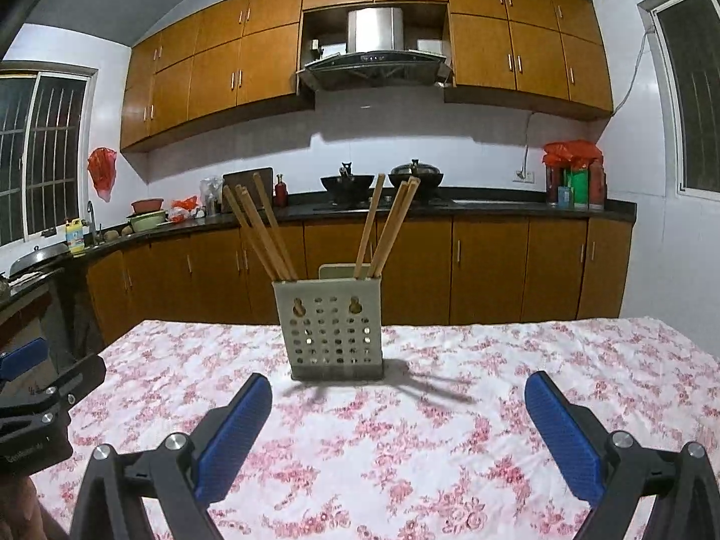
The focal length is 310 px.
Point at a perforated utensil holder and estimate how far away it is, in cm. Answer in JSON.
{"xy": [330, 318], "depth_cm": 37.3}
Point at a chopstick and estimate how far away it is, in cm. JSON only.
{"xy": [246, 227], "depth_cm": 32.0}
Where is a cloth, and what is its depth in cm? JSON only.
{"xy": [419, 485], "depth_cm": 24.1}
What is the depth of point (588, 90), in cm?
140.9
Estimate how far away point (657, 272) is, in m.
1.302
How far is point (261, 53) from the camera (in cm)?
135.3
